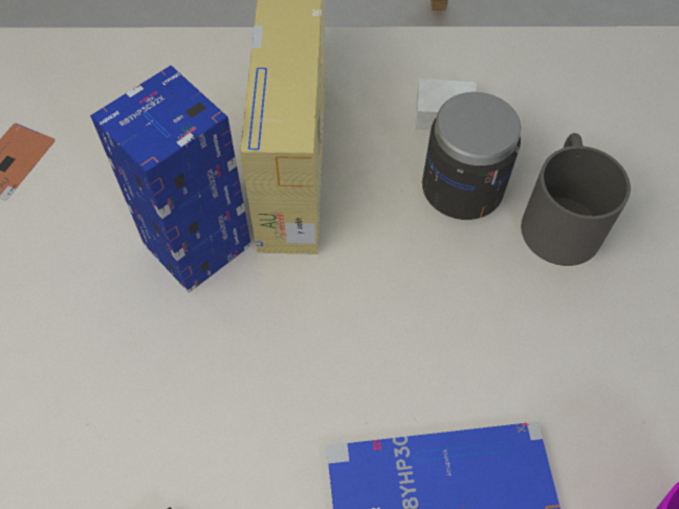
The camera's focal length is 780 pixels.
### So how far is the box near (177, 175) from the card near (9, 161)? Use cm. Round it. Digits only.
31

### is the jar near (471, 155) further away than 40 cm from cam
Yes.

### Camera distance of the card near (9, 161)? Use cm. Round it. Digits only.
80

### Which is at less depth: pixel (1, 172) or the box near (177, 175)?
box near (177, 175)

